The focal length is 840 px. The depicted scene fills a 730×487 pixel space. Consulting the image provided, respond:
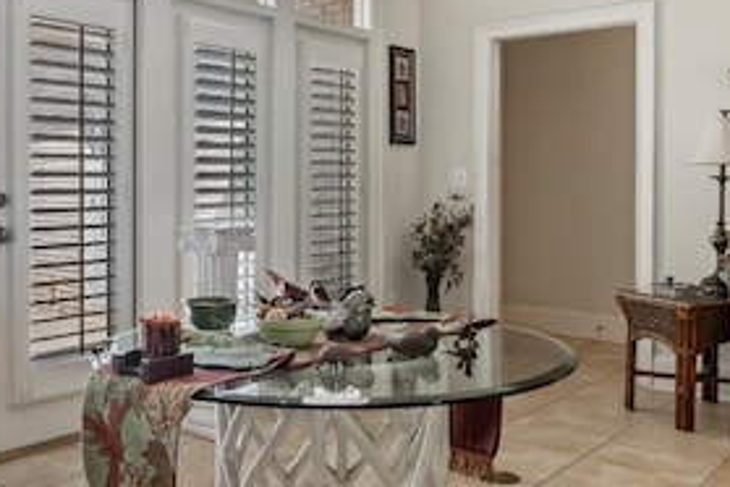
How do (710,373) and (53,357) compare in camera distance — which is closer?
(53,357)

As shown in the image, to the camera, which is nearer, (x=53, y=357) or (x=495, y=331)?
(x=495, y=331)

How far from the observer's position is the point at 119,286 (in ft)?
12.2

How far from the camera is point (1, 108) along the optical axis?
316cm

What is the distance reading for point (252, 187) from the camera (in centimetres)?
442

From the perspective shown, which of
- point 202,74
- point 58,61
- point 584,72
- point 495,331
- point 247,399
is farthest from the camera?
point 584,72

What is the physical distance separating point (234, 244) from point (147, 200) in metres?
1.60

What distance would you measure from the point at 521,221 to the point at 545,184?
0.34 meters

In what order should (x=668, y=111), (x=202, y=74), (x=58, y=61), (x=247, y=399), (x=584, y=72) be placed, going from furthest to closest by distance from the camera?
(x=584, y=72) → (x=668, y=111) → (x=202, y=74) → (x=58, y=61) → (x=247, y=399)

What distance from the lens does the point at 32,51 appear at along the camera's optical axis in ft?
10.7

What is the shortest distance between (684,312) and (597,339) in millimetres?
2251

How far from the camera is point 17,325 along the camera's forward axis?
130 inches

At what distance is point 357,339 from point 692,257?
3194 mm

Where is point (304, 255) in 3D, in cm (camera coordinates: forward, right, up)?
(479, -36, -6)

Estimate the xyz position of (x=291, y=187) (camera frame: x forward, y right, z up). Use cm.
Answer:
(465, -42, 32)

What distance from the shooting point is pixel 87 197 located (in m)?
3.55

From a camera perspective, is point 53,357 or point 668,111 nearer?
point 53,357

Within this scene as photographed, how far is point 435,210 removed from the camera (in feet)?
18.2

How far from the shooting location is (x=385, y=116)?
531 centimetres

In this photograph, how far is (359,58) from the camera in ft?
17.0

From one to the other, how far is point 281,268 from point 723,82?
2.53 meters

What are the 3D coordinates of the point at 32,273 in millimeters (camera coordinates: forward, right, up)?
(3350, -1378, -124)

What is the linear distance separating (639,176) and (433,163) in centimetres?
130
